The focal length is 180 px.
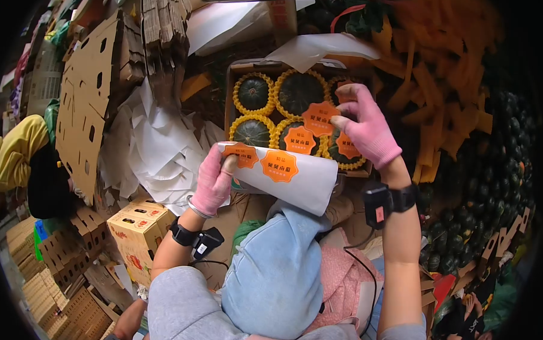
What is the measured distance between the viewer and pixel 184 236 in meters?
0.29

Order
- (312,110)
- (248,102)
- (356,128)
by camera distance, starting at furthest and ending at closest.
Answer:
(248,102)
(312,110)
(356,128)

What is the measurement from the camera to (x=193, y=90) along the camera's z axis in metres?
0.49

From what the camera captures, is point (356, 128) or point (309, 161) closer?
point (356, 128)

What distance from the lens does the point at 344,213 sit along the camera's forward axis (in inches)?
19.74

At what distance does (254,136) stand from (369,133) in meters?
0.22

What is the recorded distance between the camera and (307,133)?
0.35 m

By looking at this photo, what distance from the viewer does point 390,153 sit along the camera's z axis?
0.21m

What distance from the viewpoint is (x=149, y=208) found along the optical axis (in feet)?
1.74

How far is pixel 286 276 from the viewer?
18.3 centimetres

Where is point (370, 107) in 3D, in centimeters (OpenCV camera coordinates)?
(13.8, -8.7, 22.0)

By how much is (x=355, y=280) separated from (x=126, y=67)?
3.008 ft

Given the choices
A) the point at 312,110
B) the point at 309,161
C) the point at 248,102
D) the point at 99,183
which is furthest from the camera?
the point at 99,183

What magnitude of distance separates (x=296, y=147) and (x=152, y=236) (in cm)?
46.9

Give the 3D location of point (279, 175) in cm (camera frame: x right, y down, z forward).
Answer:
(1.3, 0.9, 30.2)

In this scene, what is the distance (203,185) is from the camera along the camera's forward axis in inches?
11.27

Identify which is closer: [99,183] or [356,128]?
[356,128]

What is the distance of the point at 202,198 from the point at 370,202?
0.26 m

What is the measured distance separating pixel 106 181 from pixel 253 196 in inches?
28.65

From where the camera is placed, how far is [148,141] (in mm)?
520

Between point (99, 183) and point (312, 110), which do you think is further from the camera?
point (99, 183)

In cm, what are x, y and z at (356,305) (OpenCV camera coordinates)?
(22.2, 34.7, 33.9)

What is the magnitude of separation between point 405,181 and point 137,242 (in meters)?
0.66
